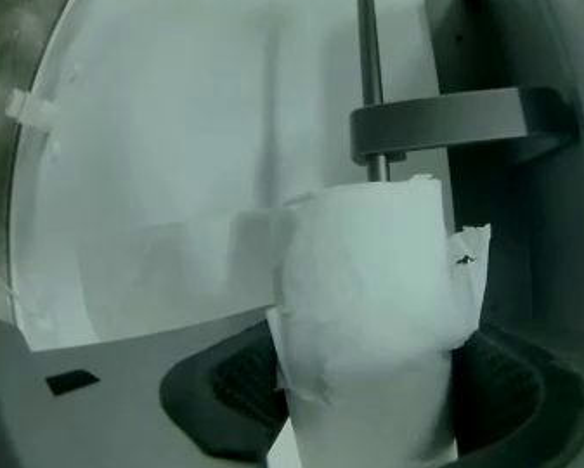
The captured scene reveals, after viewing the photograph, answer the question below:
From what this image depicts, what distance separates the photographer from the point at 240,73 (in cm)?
20.1

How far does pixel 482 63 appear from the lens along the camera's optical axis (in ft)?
0.357

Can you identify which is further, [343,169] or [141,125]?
[141,125]

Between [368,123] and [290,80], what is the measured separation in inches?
5.21

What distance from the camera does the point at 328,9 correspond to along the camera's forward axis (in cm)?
16.2

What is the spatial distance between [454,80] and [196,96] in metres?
0.218

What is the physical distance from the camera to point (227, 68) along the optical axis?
0.208m

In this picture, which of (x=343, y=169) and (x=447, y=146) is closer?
(x=447, y=146)

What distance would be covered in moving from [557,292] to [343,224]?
4.17 inches

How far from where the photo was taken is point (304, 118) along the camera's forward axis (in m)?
0.173

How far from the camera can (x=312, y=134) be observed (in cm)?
17.0

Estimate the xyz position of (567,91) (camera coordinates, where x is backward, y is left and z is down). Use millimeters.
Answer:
(-42, -82, -41)

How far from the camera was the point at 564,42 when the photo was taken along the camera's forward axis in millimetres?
35

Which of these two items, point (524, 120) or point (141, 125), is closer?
point (524, 120)

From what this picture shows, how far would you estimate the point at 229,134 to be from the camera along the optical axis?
20.4cm

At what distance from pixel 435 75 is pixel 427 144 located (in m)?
0.109

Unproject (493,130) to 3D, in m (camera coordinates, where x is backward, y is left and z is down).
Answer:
(-0.056, -0.057, -0.029)

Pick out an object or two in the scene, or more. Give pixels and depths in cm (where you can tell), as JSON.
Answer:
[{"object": "holder rod", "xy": [369, 33]}, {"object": "old roll", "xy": [363, 293], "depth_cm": 6.5}]
